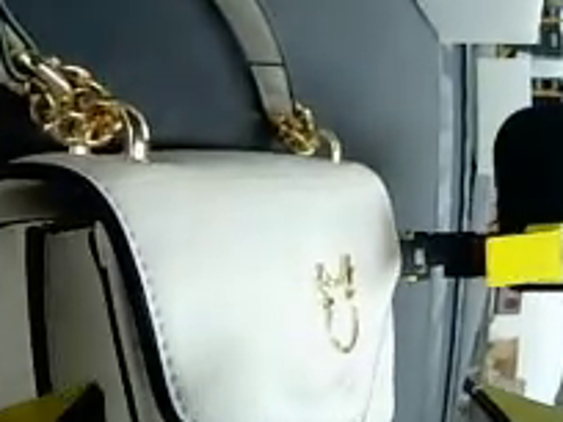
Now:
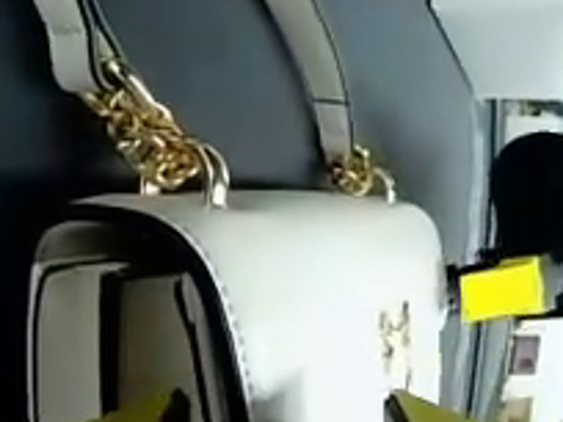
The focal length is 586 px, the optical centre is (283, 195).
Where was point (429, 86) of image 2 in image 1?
[388, 36]
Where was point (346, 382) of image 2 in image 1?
[283, 333]
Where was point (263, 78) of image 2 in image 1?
[200, 44]
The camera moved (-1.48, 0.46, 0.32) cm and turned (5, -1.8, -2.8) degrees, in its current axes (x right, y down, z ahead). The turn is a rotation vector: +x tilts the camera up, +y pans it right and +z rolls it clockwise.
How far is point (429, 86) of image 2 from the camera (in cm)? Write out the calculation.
In image 1: (388, 36)
Lens distortion: too large to triangulate
Depth by eye ≈ 50.5 cm
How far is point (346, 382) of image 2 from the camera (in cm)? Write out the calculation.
In image 1: (283, 333)
Lens distortion: too large to triangulate
Depth by eye ≈ 14.7 cm
